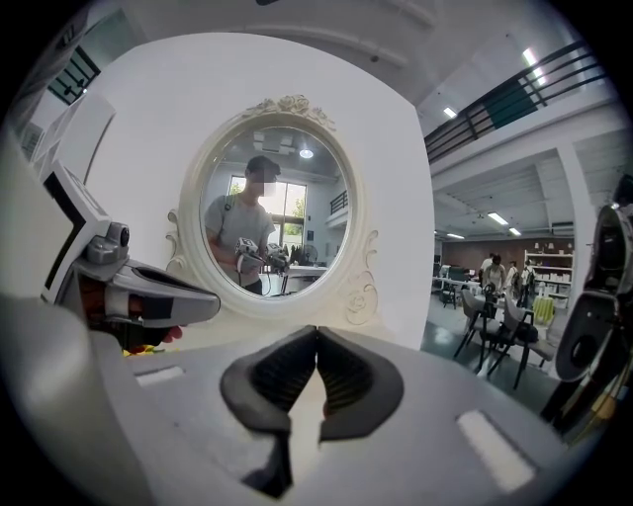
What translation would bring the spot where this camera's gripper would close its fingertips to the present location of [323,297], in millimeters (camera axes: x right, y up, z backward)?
(26, -72, -302)

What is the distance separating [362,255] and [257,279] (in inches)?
12.44

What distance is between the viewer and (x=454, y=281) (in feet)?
11.665

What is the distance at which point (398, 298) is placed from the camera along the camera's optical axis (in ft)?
1.626

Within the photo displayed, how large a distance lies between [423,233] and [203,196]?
80.6 cm

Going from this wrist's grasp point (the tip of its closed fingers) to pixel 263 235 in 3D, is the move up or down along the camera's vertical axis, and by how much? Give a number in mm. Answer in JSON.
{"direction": "up", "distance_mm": 106}

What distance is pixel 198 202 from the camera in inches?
13.36

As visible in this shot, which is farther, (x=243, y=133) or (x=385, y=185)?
(x=385, y=185)

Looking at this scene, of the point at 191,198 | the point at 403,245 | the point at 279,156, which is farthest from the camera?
the point at 403,245

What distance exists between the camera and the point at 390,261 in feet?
1.561

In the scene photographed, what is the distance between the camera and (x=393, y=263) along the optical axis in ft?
1.577

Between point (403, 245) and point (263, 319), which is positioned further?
point (403, 245)

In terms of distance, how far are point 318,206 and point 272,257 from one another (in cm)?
21.4

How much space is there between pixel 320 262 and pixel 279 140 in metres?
0.413

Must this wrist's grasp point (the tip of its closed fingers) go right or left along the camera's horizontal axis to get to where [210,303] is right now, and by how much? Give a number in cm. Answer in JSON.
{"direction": "left", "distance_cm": 9.5}

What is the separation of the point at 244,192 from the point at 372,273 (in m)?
0.462

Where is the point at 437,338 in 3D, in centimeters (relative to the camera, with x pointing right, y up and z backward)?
(184.2, -130.0, -173.1)

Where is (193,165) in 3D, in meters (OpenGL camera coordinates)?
(-0.346, 0.247, -0.309)

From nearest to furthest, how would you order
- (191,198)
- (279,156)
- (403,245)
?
(191,198) < (279,156) < (403,245)

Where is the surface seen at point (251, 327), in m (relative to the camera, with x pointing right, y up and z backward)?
(-0.182, -0.206, -0.371)

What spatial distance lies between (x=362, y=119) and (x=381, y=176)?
0.251 m

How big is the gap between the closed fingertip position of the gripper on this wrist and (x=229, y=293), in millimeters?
326

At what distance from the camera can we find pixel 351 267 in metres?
0.427

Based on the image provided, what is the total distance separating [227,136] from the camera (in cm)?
33.5

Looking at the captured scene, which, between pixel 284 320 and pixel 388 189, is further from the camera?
pixel 388 189

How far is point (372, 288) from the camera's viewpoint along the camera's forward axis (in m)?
0.453

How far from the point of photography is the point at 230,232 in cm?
39.1
